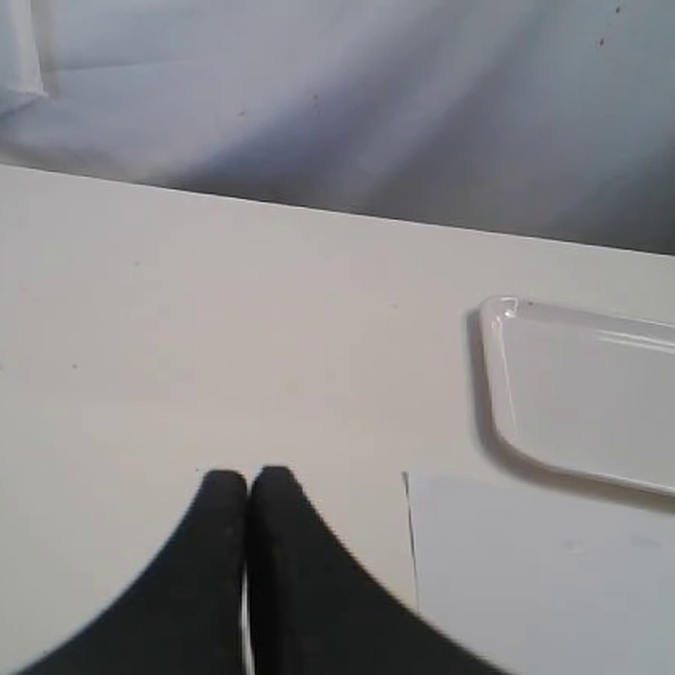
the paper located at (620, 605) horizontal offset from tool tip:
Right: 17.1 cm
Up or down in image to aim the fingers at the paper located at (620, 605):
Down
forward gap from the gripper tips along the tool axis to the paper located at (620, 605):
19.8 cm
